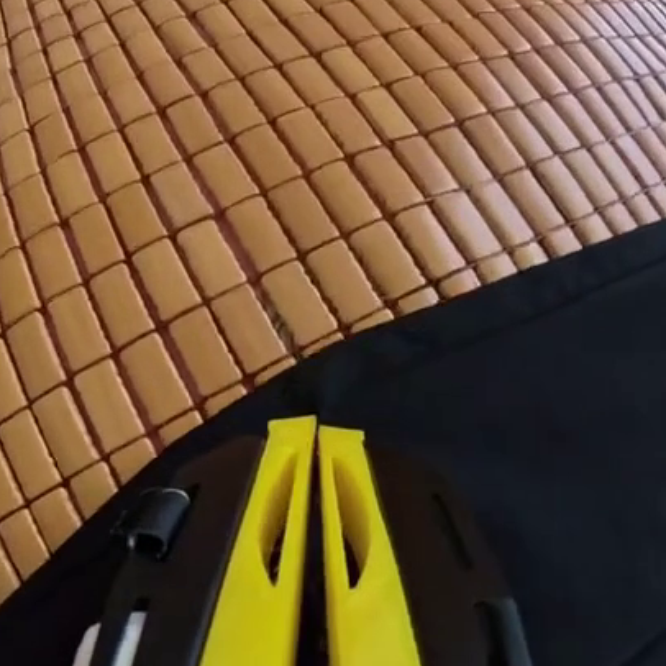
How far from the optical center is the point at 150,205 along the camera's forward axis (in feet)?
0.693

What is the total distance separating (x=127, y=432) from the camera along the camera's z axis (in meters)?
0.181

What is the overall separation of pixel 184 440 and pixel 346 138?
0.167m

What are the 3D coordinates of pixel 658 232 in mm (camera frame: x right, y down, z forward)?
(189, -67, 232)

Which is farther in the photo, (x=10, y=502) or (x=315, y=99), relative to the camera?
(x=315, y=99)

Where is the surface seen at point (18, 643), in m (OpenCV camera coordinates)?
(-0.137, 0.126, 0.139)

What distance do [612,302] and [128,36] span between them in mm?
315

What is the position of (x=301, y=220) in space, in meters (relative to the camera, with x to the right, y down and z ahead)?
(-0.015, -0.053, 0.215)

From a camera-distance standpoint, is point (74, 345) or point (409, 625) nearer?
point (409, 625)

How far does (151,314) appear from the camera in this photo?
196mm

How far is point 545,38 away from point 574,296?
0.205 m

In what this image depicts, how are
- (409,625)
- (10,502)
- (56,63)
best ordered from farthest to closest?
(56,63) > (10,502) > (409,625)

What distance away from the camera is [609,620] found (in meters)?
0.156

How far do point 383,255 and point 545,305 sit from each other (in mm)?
80

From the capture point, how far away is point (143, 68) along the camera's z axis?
0.237 metres

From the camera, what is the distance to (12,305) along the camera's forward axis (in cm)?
19.2

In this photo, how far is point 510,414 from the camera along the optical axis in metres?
0.186

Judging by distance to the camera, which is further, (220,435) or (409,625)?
(220,435)

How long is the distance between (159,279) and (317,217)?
0.077 meters

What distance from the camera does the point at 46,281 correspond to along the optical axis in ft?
0.645

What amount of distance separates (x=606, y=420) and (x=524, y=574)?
0.265 feet

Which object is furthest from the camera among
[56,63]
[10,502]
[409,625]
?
[56,63]

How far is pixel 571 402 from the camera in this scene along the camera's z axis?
18.9cm
